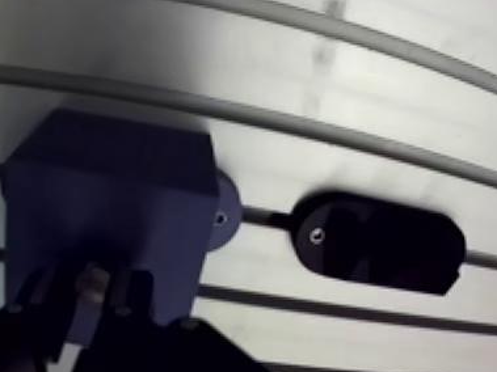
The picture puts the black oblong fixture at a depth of 9.6 in.
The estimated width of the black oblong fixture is 1.7 in.
